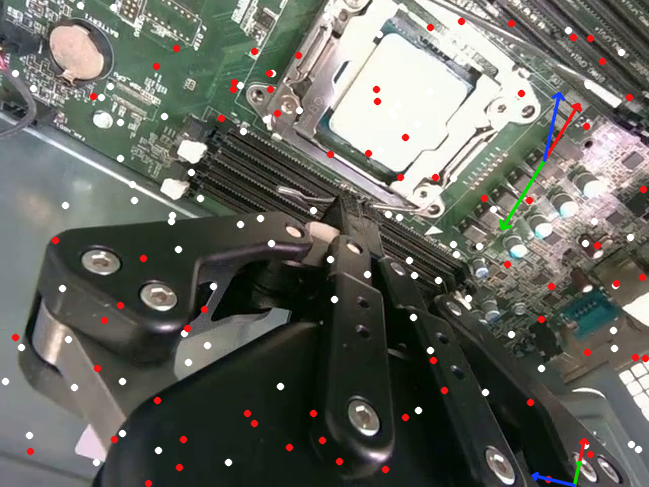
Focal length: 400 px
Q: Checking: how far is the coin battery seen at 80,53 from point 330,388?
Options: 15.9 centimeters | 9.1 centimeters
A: 15.9 centimeters
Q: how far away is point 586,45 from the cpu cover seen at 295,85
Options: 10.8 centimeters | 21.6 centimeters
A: 10.8 centimeters
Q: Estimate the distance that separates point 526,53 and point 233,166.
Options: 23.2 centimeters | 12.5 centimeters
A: 12.5 centimeters
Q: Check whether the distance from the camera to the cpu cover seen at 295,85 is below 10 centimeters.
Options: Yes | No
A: No
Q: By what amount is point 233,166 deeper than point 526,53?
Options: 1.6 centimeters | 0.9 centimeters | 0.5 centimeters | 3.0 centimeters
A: 3.0 centimeters
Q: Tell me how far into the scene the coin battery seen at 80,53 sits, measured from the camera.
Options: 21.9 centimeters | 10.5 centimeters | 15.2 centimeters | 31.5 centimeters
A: 15.2 centimeters
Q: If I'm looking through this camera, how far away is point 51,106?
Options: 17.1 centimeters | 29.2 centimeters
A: 17.1 centimeters
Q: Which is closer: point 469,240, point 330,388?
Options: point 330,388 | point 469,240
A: point 330,388
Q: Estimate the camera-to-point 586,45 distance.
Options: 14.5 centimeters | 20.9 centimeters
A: 14.5 centimeters
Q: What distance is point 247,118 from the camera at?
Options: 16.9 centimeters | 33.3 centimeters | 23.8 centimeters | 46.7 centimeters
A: 16.9 centimeters
